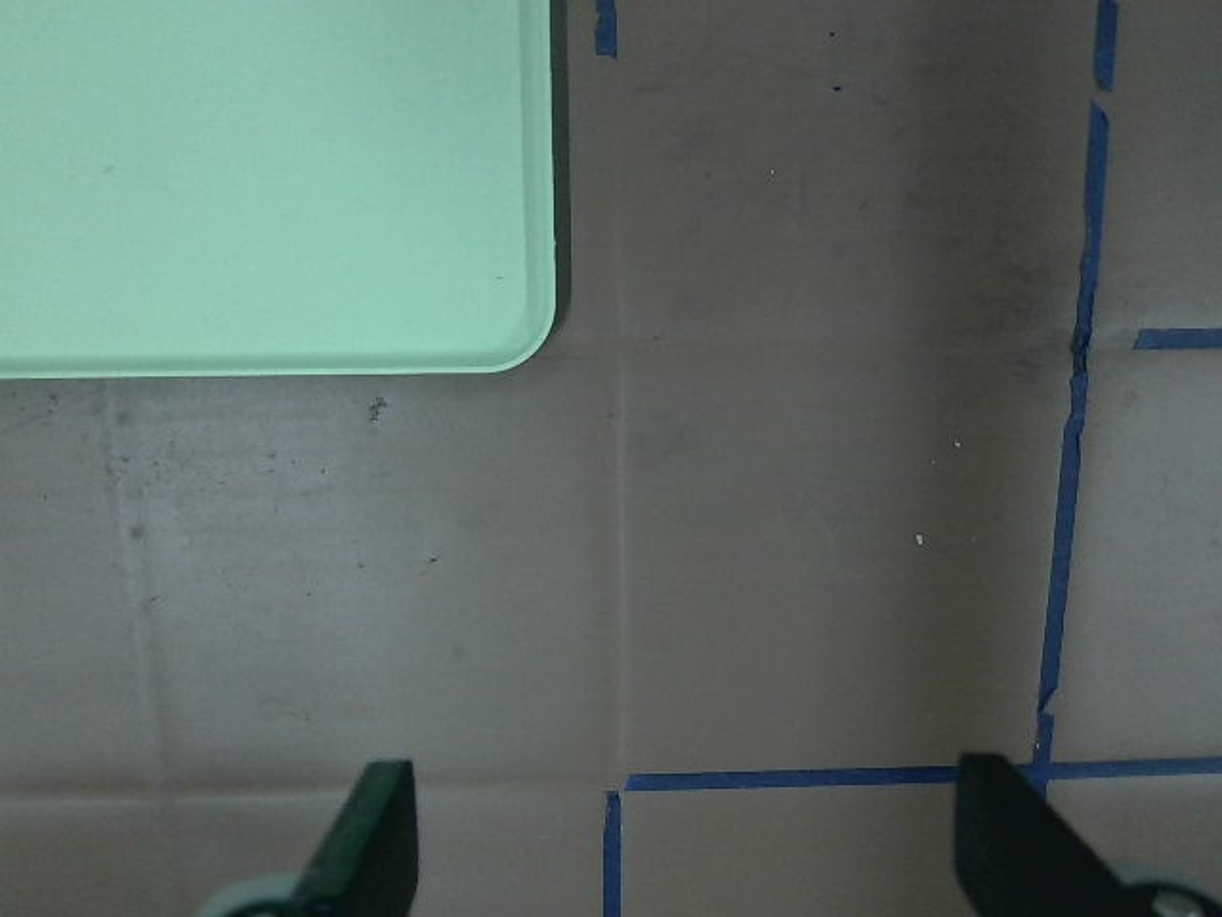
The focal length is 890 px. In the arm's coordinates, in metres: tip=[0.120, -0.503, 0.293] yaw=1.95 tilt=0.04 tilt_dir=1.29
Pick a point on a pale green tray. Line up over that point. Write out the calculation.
Pale green tray: at (252, 186)
Where the gripper would land: (623, 500)
Error right in the image ≈ -0.170 m
Error up in the image ≈ 0.155 m
Image right, in the arm's axes = (cos(yaw), sin(yaw)) = (cos(1.95), sin(1.95)) = (-0.370, 0.929)
Image up, in the arm's axes = (-sin(yaw), cos(yaw)) = (-0.929, -0.370)
Move = error right × image right + error up × image up = -0.170 × (-0.370, 0.929) + 0.155 × (-0.929, -0.370) = (-0.081, -0.215) m
Target = tip + move = (0.120, -0.503) + (-0.081, -0.215) = (0.039, -0.718) m
Distance to move = √((-0.081)² + (-0.215)²) = 0.230 m
Lined up before moving (within 0.02 m)? 0.230 ≥ 0.02, so no
